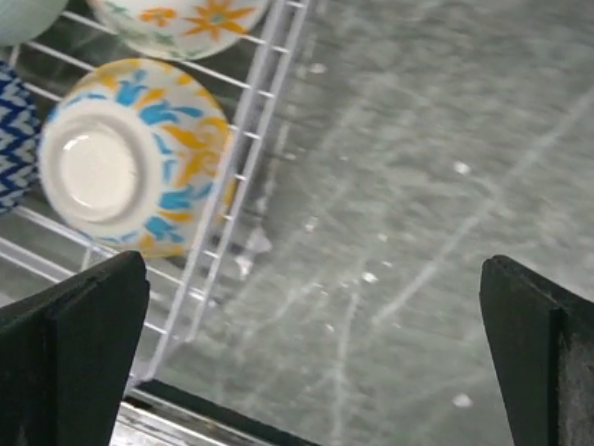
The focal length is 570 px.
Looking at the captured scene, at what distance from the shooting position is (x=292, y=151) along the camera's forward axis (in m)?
0.375

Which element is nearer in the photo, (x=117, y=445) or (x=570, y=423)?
(x=570, y=423)

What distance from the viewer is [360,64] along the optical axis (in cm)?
35.3

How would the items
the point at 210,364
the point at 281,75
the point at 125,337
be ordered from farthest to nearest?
1. the point at 210,364
2. the point at 281,75
3. the point at 125,337

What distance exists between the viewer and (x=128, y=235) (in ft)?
1.028

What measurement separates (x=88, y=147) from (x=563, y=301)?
0.259 metres

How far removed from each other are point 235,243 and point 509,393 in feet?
0.946

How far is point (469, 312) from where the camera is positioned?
37.0 cm

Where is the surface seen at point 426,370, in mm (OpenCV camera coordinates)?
(89, 100, 386)

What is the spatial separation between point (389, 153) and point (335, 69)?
0.208 feet

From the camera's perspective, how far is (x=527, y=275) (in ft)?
0.396

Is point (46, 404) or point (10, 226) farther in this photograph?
point (10, 226)

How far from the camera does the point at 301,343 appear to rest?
0.403m

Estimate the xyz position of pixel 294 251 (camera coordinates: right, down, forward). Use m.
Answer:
(-0.001, 0.019, 0.390)

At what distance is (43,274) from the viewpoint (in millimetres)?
440

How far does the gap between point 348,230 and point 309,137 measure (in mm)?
67

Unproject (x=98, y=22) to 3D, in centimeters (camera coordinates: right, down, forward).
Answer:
(-13.5, -13.7, 38.7)

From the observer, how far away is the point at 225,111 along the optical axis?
1.245 feet

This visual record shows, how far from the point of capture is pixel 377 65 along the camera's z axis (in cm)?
35.1

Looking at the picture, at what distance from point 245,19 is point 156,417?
304 mm

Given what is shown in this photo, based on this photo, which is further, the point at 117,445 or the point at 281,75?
the point at 117,445

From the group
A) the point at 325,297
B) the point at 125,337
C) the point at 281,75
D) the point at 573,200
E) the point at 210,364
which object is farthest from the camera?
the point at 210,364

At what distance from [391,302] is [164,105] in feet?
0.636
